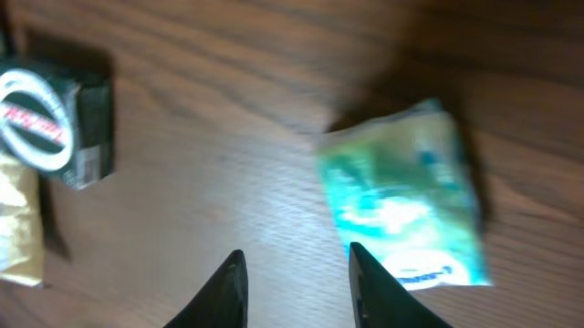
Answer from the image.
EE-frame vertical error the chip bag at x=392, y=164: Up 0.02 metres
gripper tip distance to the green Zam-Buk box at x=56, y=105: 0.15 metres
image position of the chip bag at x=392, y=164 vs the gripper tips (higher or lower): Higher
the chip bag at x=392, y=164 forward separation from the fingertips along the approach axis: 0.03 metres
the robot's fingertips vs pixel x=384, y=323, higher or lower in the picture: Higher
